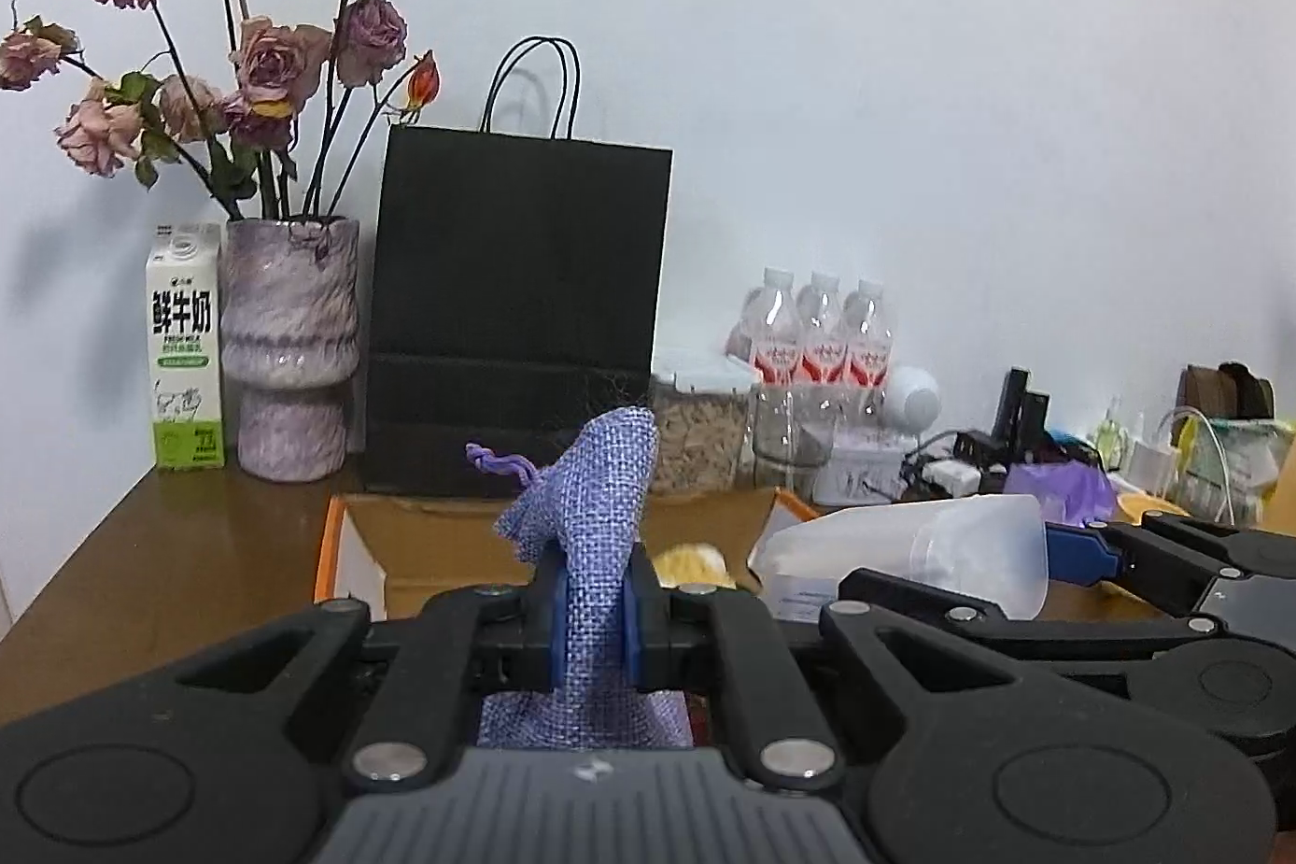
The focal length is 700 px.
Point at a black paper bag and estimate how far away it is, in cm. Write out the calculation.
Position in the image: (518, 312)
Edge pixels: (369, 305), (654, 334)
Apparent size = √((654 − 369)² + (334 − 305)²) = 286 px
Actual size ≈ 25.3 cm
Distance from the camera = focal length × actual size / apparent size = 700 × 25.3 / 286 = 61.9 cm
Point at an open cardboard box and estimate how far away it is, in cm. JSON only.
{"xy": [434, 555], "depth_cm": 45.8}
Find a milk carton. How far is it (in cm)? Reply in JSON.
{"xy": [184, 349], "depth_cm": 56.6}
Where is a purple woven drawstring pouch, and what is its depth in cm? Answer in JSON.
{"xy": [602, 508], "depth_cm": 13.3}
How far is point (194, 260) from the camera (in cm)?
55.6
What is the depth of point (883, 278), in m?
0.78
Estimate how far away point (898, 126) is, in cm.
73.3
